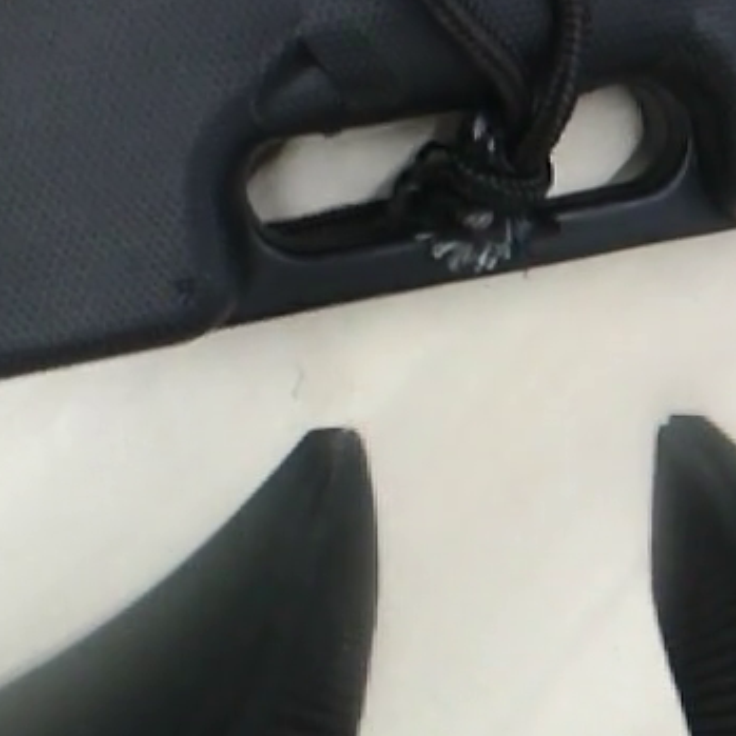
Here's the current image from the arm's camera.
| EE vertical move in image to aim at the black case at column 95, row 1 | up |
| end effector to the black case axial | 9.5 centimetres |
| the black case lateral side relative to the gripper | left |
